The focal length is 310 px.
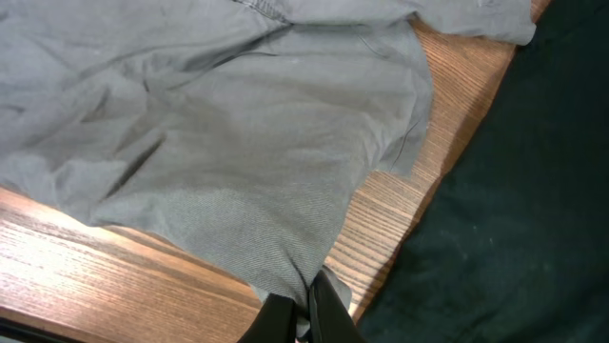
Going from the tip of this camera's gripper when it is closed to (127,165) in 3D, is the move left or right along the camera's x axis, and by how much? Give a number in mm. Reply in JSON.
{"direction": "left", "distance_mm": 142}

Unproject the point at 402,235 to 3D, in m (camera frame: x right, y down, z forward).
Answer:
(0.103, 0.066, 0.315)

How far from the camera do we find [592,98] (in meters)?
0.313

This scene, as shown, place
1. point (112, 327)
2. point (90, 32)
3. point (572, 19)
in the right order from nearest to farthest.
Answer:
point (90, 32), point (112, 327), point (572, 19)

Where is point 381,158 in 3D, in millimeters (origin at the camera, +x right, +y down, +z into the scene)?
(77, -12, 298)

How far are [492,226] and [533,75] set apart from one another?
0.157m

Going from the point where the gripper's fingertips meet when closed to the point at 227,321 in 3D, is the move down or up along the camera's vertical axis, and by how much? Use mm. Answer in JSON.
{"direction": "down", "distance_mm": 111}

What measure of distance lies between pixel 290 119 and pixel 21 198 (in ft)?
0.801

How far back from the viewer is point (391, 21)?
284 mm

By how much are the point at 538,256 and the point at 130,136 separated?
0.419 metres

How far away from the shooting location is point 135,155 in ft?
0.827

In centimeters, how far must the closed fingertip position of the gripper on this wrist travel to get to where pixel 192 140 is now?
19.9

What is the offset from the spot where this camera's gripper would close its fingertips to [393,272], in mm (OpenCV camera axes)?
(94, 69, 219)

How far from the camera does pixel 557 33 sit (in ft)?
1.012

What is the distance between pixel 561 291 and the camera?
33.6cm

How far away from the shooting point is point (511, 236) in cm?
31.8

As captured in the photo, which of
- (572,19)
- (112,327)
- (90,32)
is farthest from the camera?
(572,19)

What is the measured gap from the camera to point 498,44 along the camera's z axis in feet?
1.030

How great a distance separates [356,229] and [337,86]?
13.9 centimetres

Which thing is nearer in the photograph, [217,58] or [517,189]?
[217,58]

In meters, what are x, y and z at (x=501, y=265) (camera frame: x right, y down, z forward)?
(0.211, 0.099, 0.322)

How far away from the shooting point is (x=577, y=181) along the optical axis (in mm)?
320

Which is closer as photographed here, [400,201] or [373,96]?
[373,96]

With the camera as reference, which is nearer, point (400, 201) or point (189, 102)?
point (189, 102)

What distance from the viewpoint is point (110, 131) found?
25.7 centimetres

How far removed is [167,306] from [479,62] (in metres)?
0.389

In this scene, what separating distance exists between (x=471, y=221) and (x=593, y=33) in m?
0.226
